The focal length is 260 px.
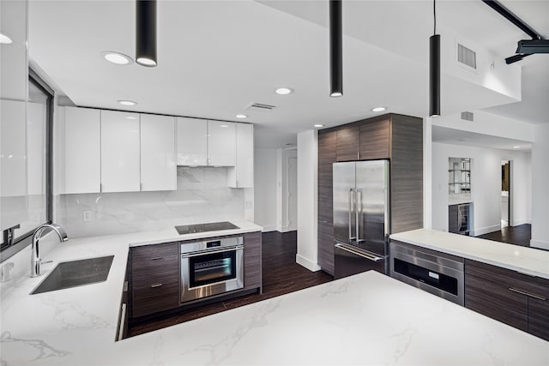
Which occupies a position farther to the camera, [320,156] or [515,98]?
[320,156]

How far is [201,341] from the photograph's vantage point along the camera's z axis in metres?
0.89

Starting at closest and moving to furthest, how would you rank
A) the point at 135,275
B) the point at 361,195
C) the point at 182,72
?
the point at 182,72
the point at 135,275
the point at 361,195

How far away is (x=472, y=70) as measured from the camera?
75.1 inches

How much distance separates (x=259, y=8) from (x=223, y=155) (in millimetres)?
2276

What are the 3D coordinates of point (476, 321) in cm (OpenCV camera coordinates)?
(80, 55, 102)

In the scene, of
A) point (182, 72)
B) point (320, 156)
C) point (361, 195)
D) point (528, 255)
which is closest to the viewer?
point (182, 72)

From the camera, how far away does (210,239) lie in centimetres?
281

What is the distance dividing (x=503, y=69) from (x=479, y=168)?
209 inches

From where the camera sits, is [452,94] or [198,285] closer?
[452,94]

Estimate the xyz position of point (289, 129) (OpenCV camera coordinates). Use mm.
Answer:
(223, -803, 3844)

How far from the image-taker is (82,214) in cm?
276

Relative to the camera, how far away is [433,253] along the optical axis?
2.42 metres

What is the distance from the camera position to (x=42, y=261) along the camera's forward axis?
202 centimetres

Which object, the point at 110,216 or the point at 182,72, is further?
the point at 110,216

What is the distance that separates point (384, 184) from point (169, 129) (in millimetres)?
2500

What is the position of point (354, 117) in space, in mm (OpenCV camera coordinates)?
(953, -785, 3076)

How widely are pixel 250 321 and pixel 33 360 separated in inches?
30.1

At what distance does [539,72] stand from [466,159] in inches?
160

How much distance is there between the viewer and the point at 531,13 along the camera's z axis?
164cm

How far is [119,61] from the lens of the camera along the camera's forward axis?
154cm

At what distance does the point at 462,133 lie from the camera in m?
4.27

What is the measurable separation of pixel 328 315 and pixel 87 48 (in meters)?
1.79
